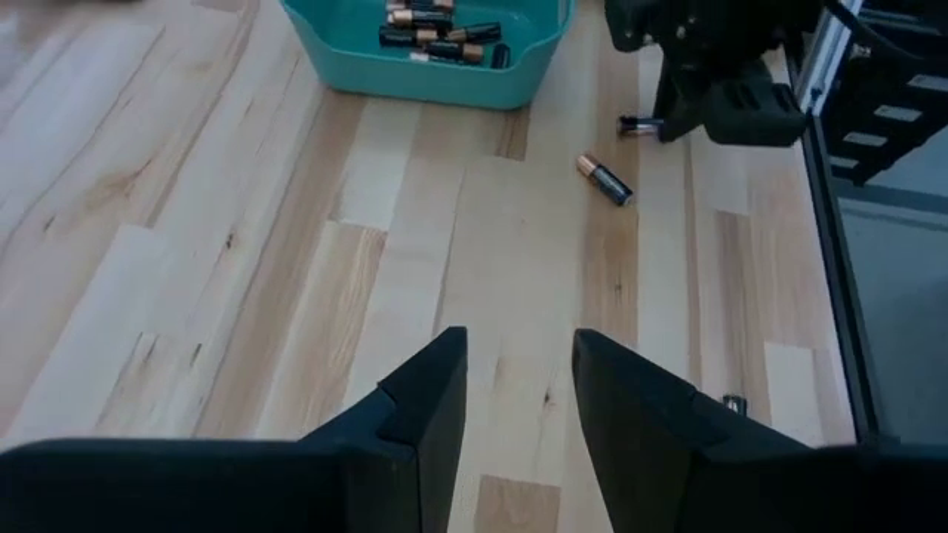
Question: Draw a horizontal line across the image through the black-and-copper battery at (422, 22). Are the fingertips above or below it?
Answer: In the image, the fingertips are below the black-and-copper battery at (422, 22).

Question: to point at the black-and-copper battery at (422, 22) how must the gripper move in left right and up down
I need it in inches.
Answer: Move the gripper 2.3 inches left and 4.6 inches up.

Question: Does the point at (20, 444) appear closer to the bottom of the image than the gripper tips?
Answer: Yes.

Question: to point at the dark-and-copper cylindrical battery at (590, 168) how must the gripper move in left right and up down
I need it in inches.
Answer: Move the gripper 2.9 inches right and 0.2 inches up.

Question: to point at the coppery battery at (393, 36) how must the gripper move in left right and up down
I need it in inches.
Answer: Move the gripper 3.3 inches left and 4.1 inches up.

